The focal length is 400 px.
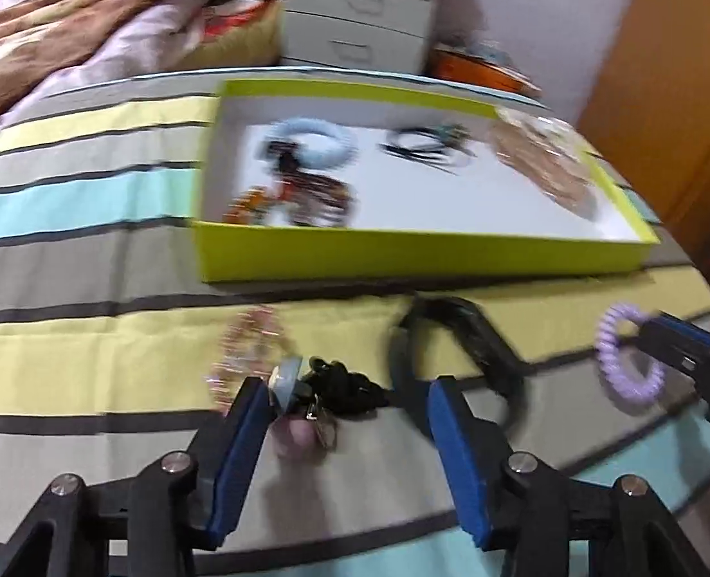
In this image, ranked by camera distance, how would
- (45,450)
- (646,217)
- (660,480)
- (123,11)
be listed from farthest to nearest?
(123,11) > (646,217) > (660,480) > (45,450)

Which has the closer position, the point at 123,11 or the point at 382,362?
the point at 382,362

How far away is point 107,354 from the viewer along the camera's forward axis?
13.3 cm

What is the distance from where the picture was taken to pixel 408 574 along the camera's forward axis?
0.11 m

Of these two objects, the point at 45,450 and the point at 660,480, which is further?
the point at 660,480

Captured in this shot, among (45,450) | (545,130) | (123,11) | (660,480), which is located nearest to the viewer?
(45,450)

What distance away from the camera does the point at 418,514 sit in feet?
0.39

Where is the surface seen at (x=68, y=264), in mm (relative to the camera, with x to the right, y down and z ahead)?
(-137, -11, 153)

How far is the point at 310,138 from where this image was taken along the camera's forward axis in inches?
9.72

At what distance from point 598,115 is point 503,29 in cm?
44.1

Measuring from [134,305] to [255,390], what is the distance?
81mm

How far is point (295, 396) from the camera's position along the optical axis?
12.3cm

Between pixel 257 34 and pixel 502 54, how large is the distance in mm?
819

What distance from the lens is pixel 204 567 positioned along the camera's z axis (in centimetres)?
9.5

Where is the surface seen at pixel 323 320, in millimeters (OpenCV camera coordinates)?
(-13, 13, 163)

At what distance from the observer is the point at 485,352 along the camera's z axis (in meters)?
0.16

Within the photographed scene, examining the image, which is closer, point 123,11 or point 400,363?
point 400,363

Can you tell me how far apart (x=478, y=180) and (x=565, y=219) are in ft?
0.23

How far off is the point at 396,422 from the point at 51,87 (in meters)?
0.56

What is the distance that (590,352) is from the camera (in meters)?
0.18

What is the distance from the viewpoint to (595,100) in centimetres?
109.1

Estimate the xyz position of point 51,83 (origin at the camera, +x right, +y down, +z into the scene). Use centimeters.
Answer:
(-40.9, -27.6, 36.1)

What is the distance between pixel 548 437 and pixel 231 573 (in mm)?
134
